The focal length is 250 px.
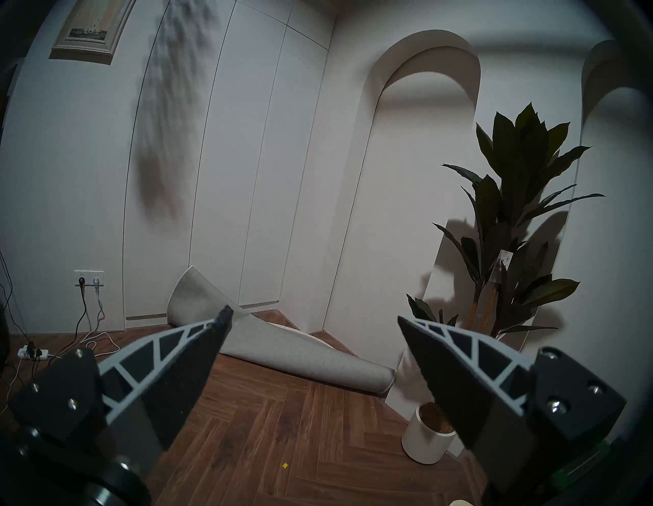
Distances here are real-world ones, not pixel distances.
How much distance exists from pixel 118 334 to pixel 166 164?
1115 mm

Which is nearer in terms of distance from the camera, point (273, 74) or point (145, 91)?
point (145, 91)

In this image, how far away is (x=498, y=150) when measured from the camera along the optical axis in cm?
74.3

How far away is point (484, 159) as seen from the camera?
1053 millimetres

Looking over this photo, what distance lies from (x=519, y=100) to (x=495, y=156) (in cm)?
46.8

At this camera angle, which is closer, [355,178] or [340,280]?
[355,178]

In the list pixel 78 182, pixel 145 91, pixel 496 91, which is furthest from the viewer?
pixel 145 91

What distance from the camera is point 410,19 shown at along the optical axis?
1.278 metres

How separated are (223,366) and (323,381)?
595 mm

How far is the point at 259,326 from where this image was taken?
5.277 feet

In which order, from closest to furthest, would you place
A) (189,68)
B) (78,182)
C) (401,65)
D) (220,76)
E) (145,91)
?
(78,182) < (145,91) < (189,68) < (220,76) < (401,65)

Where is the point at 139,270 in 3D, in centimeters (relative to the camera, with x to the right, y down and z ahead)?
(-112.7, 11.9, 143.7)

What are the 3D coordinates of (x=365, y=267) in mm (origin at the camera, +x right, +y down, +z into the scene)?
(325, 116, 1773)

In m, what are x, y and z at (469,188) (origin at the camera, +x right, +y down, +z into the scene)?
(0.724, -0.305, 1.142)

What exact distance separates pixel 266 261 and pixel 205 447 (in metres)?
1.369

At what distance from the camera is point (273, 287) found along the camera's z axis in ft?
7.101

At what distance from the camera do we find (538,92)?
32.91 inches

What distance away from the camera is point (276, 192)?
6.213 ft

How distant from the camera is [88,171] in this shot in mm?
1105

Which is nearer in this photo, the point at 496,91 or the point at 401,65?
the point at 496,91

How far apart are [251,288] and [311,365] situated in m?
0.879

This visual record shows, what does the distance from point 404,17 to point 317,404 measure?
2374mm

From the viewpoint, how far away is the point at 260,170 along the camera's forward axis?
175.8 cm
